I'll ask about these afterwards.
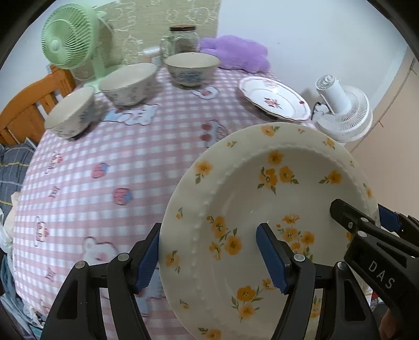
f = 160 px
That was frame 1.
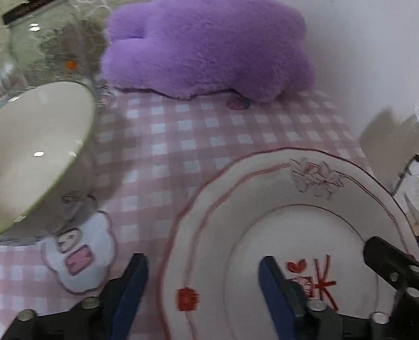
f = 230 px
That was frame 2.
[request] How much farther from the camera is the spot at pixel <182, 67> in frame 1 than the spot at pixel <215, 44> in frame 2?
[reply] 5.8 cm
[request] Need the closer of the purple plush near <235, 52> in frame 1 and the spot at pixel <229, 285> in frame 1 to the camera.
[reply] the spot at pixel <229, 285> in frame 1
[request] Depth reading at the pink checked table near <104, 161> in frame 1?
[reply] 21.5 cm
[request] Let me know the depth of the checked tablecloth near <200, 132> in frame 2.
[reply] 20.0 cm
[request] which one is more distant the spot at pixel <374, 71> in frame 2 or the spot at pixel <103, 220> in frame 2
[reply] the spot at pixel <374, 71> in frame 2
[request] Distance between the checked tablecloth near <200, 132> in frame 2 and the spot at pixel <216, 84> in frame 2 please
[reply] 5.5 cm
